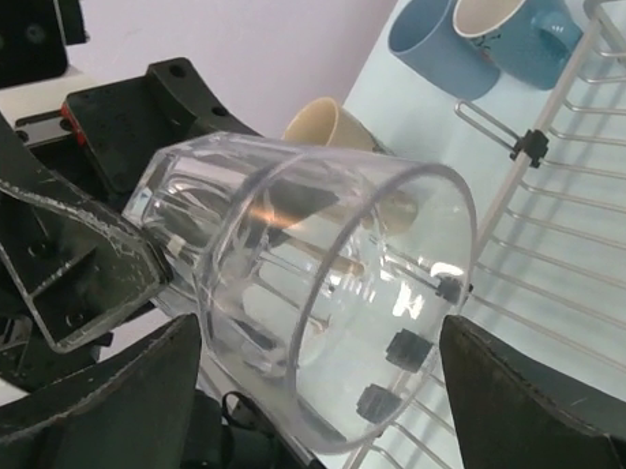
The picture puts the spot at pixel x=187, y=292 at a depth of 14.9cm.
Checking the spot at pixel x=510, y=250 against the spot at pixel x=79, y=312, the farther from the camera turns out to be the spot at pixel x=510, y=250.
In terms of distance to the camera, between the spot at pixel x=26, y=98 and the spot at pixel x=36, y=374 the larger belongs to the spot at pixel x=36, y=374.
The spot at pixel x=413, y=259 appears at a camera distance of 15.9cm.
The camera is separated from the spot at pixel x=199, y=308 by 14.4cm.
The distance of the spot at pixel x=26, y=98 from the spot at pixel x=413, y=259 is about 19.1cm.
